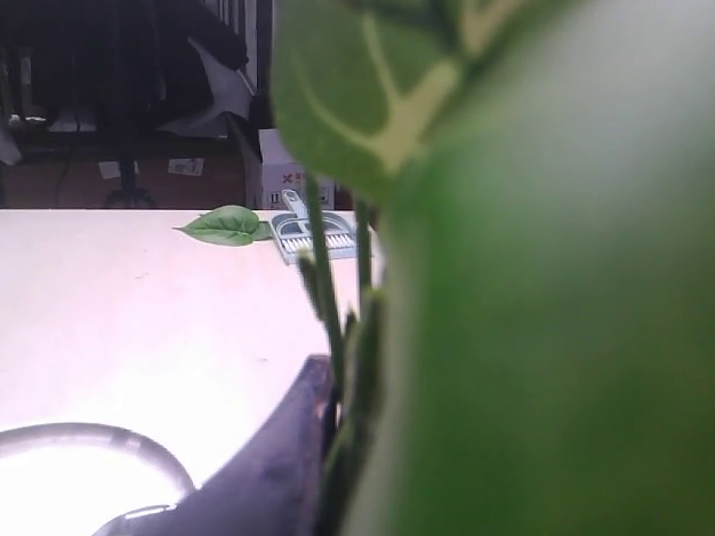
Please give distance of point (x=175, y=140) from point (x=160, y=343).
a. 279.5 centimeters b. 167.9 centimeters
b. 167.9 centimeters
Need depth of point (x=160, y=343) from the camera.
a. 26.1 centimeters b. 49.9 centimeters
b. 49.9 centimeters
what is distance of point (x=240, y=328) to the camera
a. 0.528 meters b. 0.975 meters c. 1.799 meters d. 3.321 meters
a. 0.528 meters
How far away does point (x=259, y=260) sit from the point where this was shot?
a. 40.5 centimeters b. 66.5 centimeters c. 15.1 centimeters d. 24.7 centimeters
b. 66.5 centimeters
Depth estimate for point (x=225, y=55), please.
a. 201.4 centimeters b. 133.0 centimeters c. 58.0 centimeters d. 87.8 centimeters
a. 201.4 centimeters
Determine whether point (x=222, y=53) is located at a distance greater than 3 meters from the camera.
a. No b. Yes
a. No
